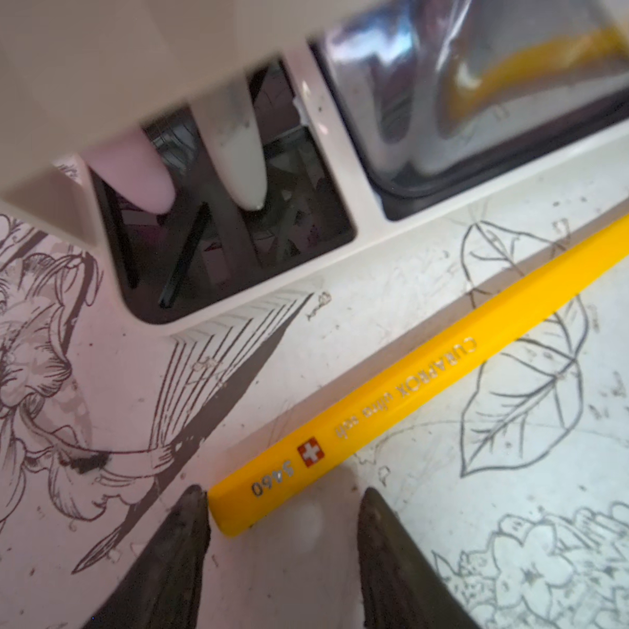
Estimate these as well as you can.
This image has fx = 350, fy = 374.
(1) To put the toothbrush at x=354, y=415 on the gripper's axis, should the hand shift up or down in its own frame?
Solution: up
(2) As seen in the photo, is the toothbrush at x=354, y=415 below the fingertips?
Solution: no
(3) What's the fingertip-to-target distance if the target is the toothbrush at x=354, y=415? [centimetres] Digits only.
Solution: 3.0
